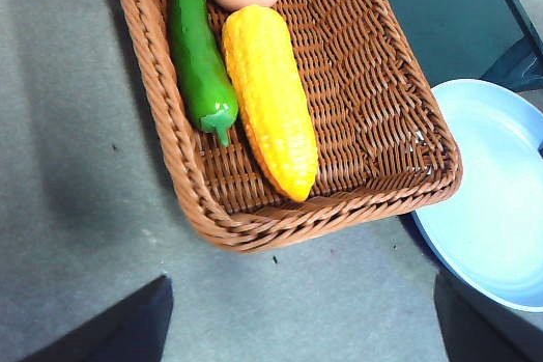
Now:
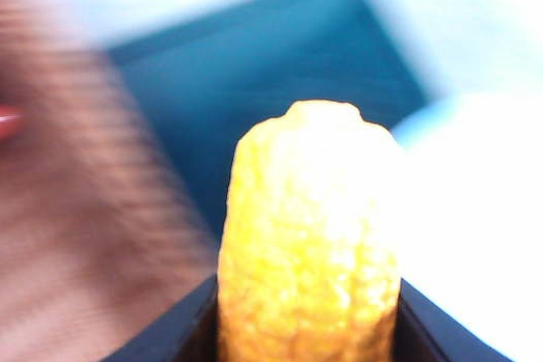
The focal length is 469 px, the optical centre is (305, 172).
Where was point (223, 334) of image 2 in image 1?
moved
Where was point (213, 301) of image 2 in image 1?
on the gripper
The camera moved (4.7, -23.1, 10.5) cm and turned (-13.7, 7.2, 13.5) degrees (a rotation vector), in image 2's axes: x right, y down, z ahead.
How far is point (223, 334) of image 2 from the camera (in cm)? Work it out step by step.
Same point in image 1: it moved, so can't triangulate
Depth by eye ≈ 9.8 cm
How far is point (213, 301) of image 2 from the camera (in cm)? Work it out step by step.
Same point in image 1: it moves with the camera, so can't triangulate
Depth by eye ≈ 10.5 cm
